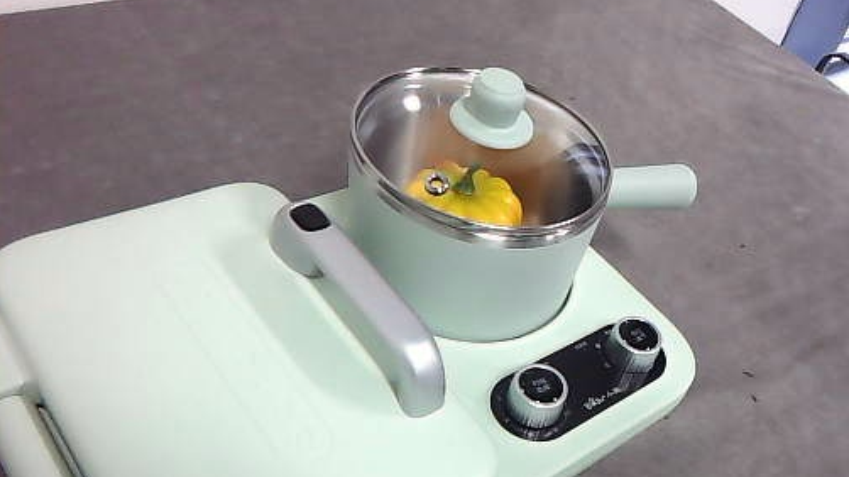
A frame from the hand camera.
How long is it, the lid at (437, 132)?
A) 10.4 cm
B) 15.2 cm
C) 22.3 cm
-> B
Estimate how far from the lens the lid at (437, 132) is.
A) 47.0 cm
B) 31.3 cm
-> A
